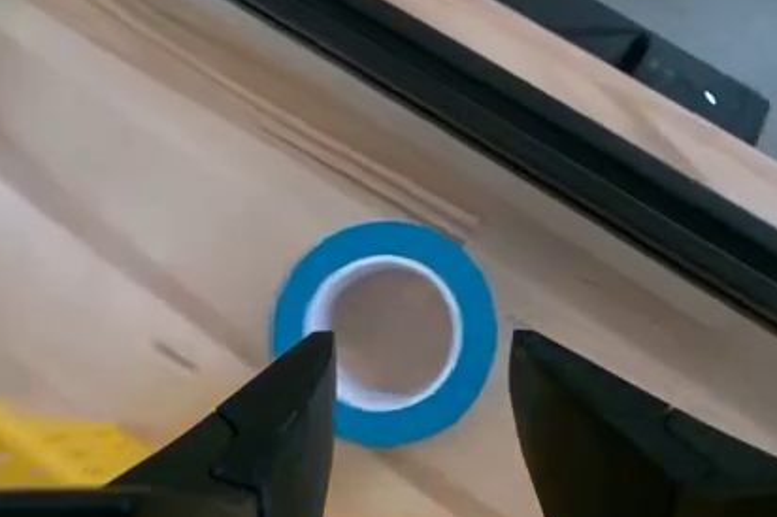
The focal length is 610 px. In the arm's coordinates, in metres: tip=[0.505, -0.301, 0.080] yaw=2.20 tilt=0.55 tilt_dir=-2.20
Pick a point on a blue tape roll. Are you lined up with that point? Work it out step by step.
Blue tape roll: at (387, 333)
Going straight down, the gripper lands at: (452, 352)
Error right in the image ≈ -0.019 m
Error up in the image ≈ 0.006 m
Image right, in the arm's axes = (cos(yaw), sin(yaw)) = (cos(2.20), sin(2.20)) = (-0.589, 0.808)
Image up, in the arm's axes = (-sin(yaw), cos(yaw)) = (-0.808, -0.589)
Move = error right · image right + error up · image up = -0.019 · (-0.589, 0.808) + 0.006 · (-0.808, -0.589) = (0.006, -0.019) m
New position = tip + move = (0.505, -0.301) + (0.006, -0.019) = (0.511, -0.320) m
Length of the move = √(0.006² + (-0.019)²) = 0.01992 m
Lined up (within 0.02 m)? 0.01992 < 0.02, so yes
